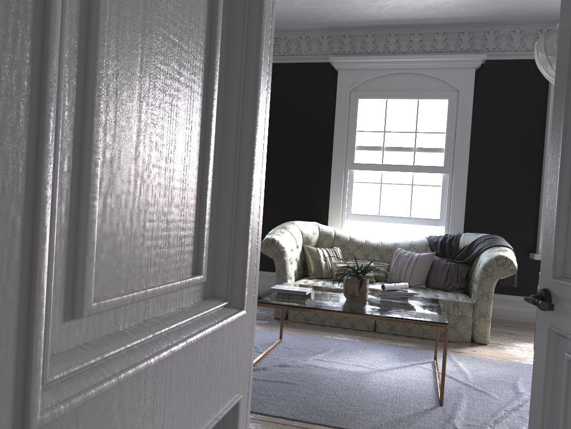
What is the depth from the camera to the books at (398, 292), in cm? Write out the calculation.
Edge pixels: (379, 290), (417, 293)
True span across the view ≈ 32.6 cm
Apparent span = √((417 − 379)² + (293 − 290)²) = 38 px
Focal length ≈ 490 px
Depth = focal length × true span ÷ apparent span = 490 × 32.6 ÷ 38 = 420.4 cm
